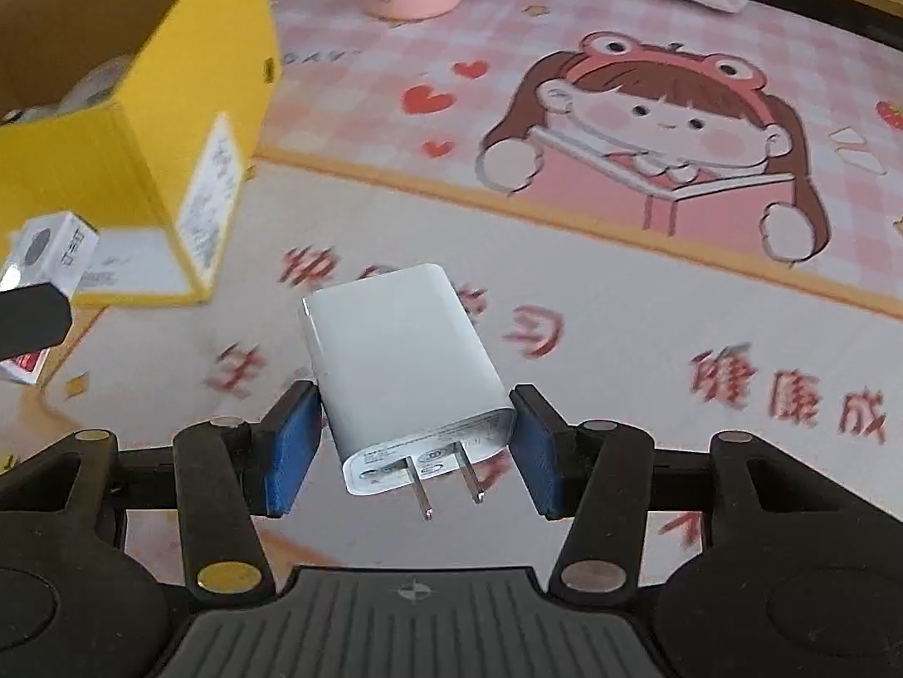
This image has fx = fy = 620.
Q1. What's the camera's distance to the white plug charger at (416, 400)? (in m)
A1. approx. 0.131 m

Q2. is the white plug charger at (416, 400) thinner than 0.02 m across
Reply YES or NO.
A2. NO

